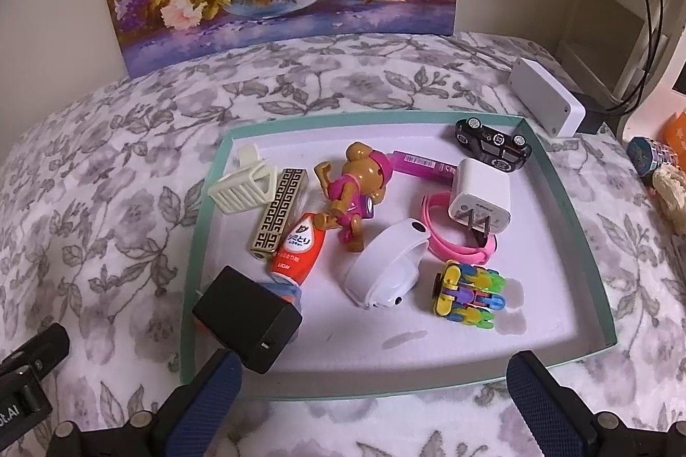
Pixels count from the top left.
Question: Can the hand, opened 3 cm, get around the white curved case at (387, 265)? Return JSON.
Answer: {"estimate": false}

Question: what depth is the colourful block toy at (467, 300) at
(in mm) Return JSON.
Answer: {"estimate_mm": 182}

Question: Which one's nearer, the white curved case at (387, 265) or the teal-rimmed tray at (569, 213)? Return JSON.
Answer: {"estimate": "white curved case"}

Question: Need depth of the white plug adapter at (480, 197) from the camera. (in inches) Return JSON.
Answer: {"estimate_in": 8}

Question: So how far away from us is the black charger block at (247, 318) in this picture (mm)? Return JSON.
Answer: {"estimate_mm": 158}

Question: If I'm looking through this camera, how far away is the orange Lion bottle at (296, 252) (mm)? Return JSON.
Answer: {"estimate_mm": 211}

